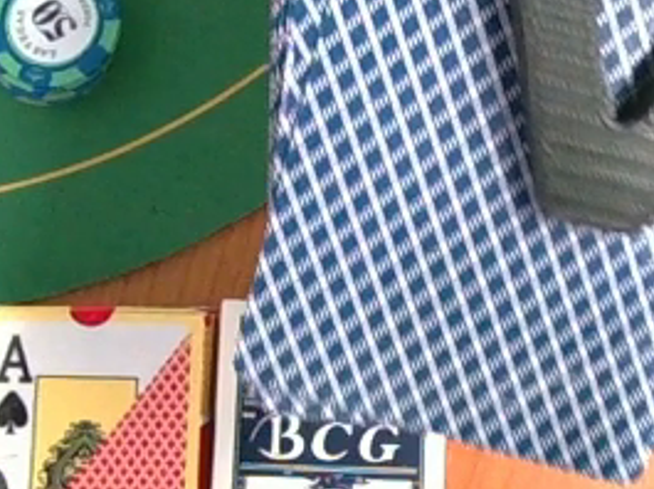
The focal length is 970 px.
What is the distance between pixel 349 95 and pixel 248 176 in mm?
173

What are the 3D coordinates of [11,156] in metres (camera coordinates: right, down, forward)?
(-0.097, -0.028, 0.311)

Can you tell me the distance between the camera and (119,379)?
283 mm

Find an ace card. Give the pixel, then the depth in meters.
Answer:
(92,468), 0.283 meters

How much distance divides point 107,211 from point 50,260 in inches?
0.89

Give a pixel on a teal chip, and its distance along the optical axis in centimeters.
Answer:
(50, 28), 29.8 centimeters

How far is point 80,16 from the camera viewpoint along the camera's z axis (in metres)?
0.30

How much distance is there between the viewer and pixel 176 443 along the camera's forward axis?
11.02 inches

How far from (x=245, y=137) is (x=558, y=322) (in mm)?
183

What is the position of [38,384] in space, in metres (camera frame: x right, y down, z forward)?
(-0.080, 0.039, 0.285)

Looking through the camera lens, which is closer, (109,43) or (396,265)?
(396,265)

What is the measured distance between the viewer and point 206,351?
282mm

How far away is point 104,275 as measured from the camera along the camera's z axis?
1.001 ft

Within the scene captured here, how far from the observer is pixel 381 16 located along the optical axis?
12.9 centimetres

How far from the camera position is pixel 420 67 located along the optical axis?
130mm

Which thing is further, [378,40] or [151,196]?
[151,196]

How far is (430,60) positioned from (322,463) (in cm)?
16.9

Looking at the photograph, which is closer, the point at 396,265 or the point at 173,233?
the point at 396,265

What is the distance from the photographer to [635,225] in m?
0.13
